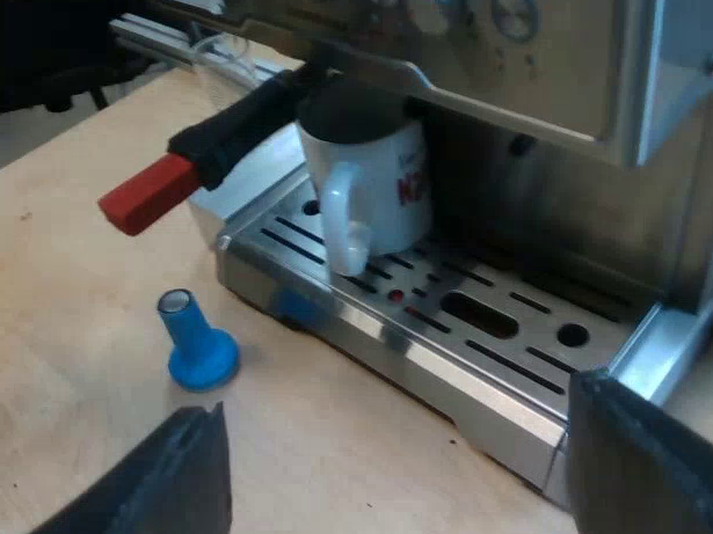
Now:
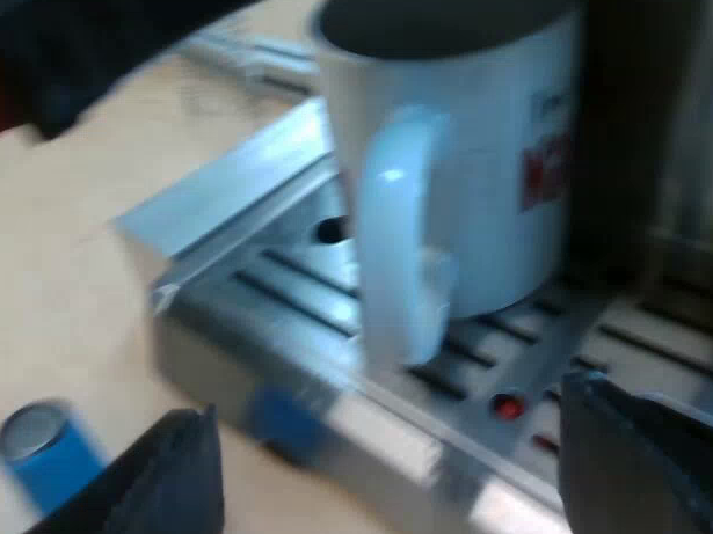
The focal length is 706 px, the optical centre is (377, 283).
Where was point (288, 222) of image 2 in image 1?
[288, 202]
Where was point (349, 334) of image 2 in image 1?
[323, 261]
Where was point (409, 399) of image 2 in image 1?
[348, 292]
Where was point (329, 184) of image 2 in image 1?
[309, 182]
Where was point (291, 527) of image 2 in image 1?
[293, 358]
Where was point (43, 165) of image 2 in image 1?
[119, 150]
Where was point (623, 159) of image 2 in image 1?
[457, 176]
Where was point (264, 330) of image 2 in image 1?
[279, 259]
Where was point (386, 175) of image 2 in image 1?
[333, 192]
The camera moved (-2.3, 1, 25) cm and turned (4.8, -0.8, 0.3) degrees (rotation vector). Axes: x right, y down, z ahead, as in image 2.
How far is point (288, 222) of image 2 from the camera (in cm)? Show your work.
In image 1: (288, 202)
Lens distortion: small
Corrected for the turn = (288, 202) rotated by (-4.8, 0.8, -0.3) degrees = (298, 262)
Parallax in y = 262 - 222 = 40 px
Pixels from centre = 262 - 283 = -21 px
Depth = (focal length * move down - pixels from centre * move ahead) / parallax = (706 * 1 - (-21) * 25) / 40 = (706 - (-525)) / 40 = 1231 / 40 = 30.8 cm
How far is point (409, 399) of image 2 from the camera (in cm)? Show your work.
In image 1: (348, 292)
Lens distortion: small
Corrected for the turn = (348, 292) rotated by (-4.8, 0.8, -0.3) degrees = (358, 351)
Parallax in x = 358 - 409 = -51 px
Pixels from centre = 358 - 377 = -19 px
Depth = (focal length * move right - pixels from centre * move ahead) / parallax = (706 * (-2.3) - (-19) * 25) / (-51) = (-1623.8 - (-475)) / (-51) = -1148.8 / (-51) = 22.5 cm
